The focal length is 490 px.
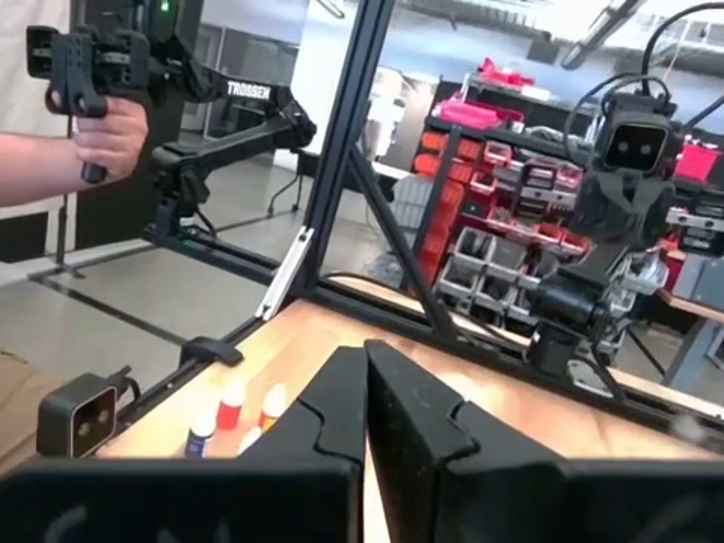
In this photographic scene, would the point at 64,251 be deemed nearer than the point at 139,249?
Yes

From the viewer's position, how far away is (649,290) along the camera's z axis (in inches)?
80.83

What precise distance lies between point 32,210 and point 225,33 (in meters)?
3.00

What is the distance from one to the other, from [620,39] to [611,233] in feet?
14.92

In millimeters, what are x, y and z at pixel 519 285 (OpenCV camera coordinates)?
(683, 63, 2214)

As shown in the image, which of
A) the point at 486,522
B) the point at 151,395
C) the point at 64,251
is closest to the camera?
the point at 486,522

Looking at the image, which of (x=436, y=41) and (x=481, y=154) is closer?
(x=481, y=154)

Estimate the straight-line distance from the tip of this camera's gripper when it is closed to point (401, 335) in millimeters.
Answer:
598

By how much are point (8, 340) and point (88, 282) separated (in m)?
0.65

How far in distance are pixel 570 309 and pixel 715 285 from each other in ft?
5.88

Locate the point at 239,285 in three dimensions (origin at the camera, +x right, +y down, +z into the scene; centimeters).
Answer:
(-72.4, 8.4, 280.7)

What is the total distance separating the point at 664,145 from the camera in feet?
1.51

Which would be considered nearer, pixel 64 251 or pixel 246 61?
pixel 64 251

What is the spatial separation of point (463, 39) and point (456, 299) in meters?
3.01

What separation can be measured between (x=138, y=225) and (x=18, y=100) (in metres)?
1.10

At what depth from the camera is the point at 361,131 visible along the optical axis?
657 mm

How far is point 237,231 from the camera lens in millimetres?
3426

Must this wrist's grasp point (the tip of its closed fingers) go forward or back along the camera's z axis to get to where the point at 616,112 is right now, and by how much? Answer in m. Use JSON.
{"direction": "forward", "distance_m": 0.384}

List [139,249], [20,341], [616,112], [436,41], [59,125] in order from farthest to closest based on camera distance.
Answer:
[436,41], [139,249], [59,125], [20,341], [616,112]

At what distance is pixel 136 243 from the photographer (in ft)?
9.61

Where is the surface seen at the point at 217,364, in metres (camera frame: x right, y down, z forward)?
(-0.150, 0.096, 0.495)

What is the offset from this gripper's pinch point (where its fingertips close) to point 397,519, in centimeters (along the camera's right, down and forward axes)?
(0.5, 2.1, -3.0)

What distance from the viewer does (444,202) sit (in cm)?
251.1

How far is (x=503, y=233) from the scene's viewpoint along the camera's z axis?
227.4 cm

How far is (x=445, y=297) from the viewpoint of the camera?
235.2 centimetres

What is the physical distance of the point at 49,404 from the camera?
0.974 feet

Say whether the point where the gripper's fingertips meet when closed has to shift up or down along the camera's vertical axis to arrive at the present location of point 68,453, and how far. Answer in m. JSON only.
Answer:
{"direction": "down", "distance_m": 0.101}
